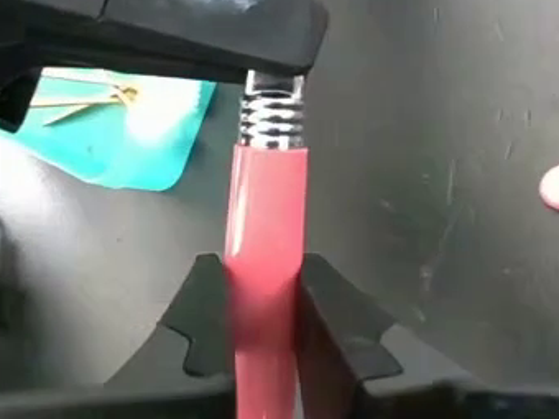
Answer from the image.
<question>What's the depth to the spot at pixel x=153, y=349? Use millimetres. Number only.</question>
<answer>69</answer>
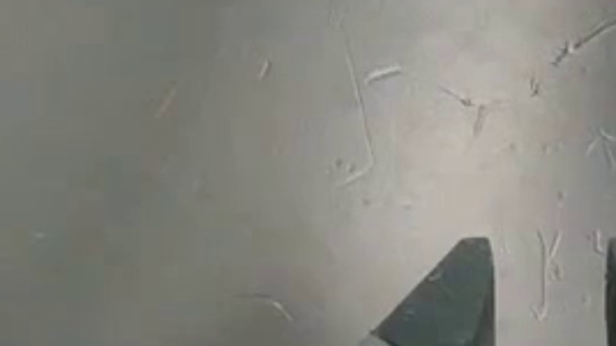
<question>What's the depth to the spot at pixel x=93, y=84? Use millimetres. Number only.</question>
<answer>269</answer>
